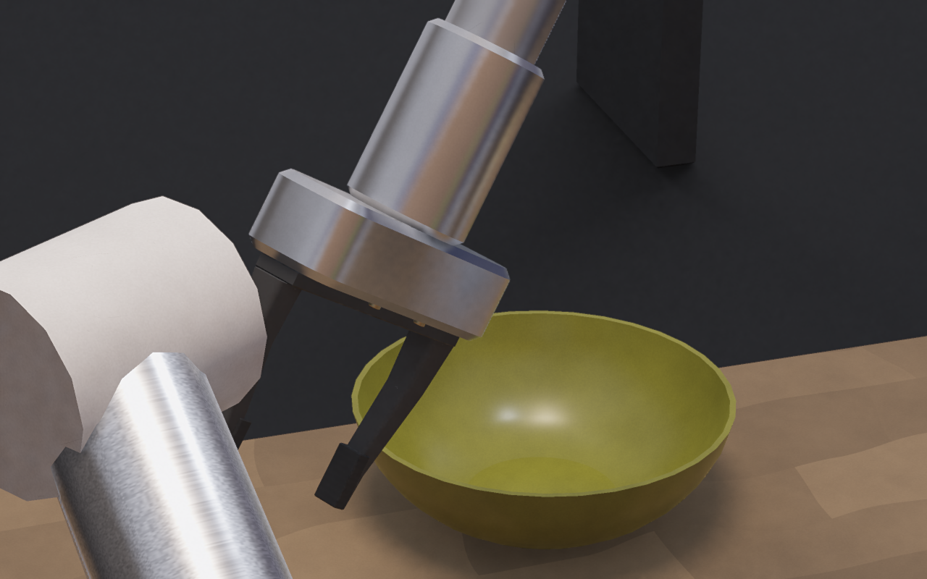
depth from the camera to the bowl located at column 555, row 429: 1.49 m
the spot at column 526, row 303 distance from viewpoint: 3.37 m
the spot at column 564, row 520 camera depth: 1.35 m
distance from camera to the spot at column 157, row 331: 0.85 m
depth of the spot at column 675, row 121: 3.69 m
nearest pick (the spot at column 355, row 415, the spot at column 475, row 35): the spot at column 475, row 35
